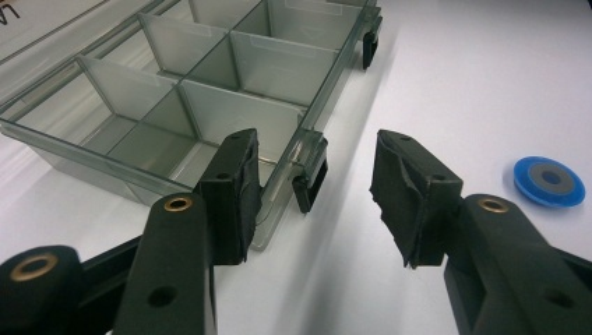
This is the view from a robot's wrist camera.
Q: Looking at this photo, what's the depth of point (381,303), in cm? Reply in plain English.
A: Point (381,303) appears at a camera distance of 11.7 centimetres.
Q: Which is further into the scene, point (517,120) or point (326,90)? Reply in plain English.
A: Of point (517,120) and point (326,90), the camera is farther from point (517,120).
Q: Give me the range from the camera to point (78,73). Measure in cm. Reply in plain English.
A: The range from the camera to point (78,73) is 15.8 centimetres.
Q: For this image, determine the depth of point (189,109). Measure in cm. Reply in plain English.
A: The scene depth at point (189,109) is 15.0 centimetres.
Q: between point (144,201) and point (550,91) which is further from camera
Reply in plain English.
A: For point (144,201) versus point (550,91), the deeper object is point (550,91).
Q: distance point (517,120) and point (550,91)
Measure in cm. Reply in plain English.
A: Measured in 3D, the distance from point (517,120) to point (550,91) is 4.1 centimetres.
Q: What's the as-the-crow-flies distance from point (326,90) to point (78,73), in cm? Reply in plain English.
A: Taking depth into account, point (326,90) and point (78,73) are 13.0 centimetres apart.
